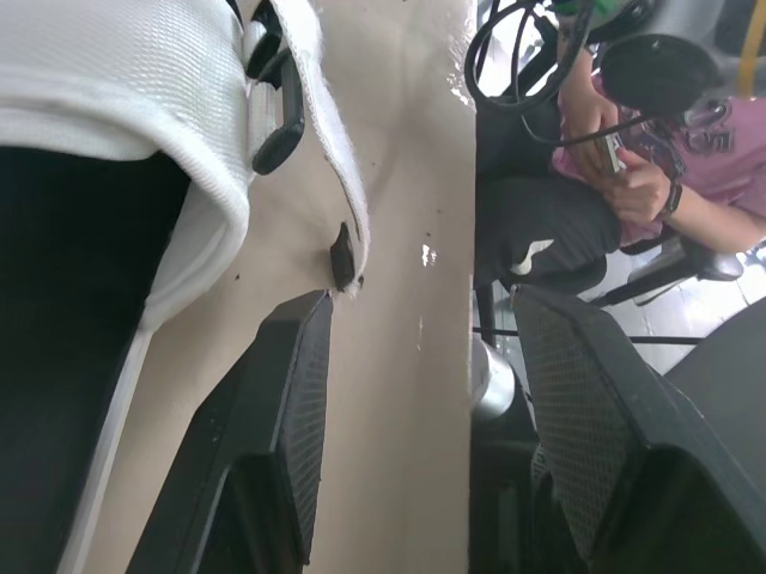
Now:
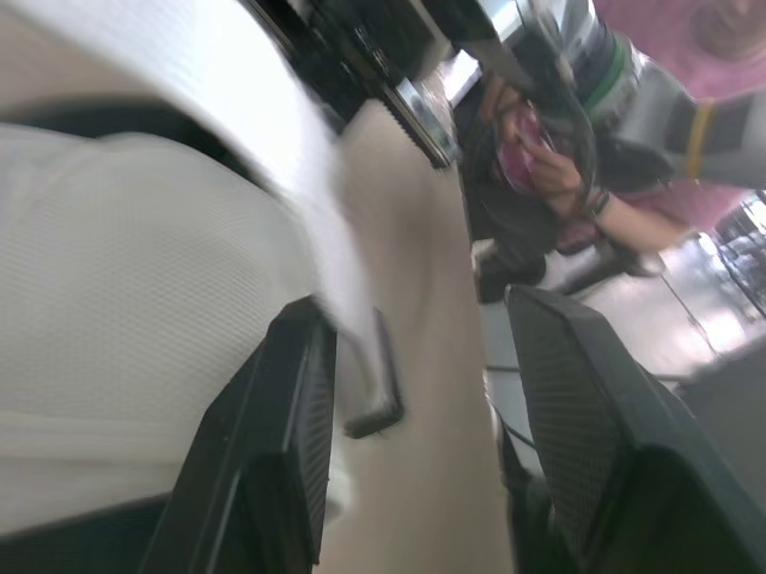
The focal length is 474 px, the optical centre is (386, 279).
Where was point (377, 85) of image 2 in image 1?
out of view
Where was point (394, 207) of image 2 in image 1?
[371, 99]
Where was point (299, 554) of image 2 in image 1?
on the gripper
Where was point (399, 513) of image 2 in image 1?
hidden
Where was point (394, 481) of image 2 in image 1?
hidden
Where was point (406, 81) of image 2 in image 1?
out of view
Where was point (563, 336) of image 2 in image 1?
on the gripper
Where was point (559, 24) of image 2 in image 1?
out of view
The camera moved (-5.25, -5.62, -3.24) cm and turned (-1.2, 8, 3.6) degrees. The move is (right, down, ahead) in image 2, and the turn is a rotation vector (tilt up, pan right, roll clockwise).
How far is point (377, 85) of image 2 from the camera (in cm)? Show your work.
Match in image 1: out of view, so can't triangulate
Depth ≈ 17.1 cm
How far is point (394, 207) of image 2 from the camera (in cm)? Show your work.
Match in image 1: (371, 99)
Lens distortion: small
With the camera's turn undone = (371, 99) rotated by (1.2, -8, -3.6) degrees = (292, 88)
Disparity in y = 88 − 207 = -119 px
Pixels from centre = 88 − 279 = -191 px
Depth = (focal length × move down − pixels from centre × move ahead) / disparity = (474 × (-5.62) − (-191) × (-3.24)) / (-119) = (-2663.88 − 618.84) / (-119) = -3282.72 / (-119) = 27.6 cm
